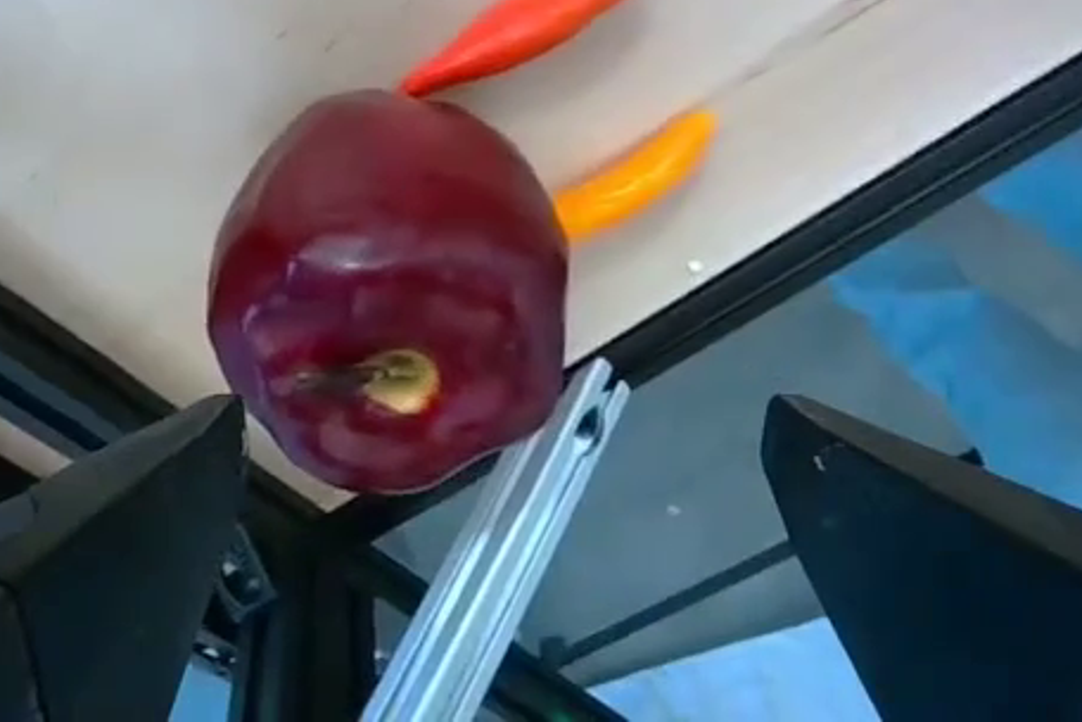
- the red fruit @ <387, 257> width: 0.06 meters
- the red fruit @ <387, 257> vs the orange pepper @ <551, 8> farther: The orange pepper
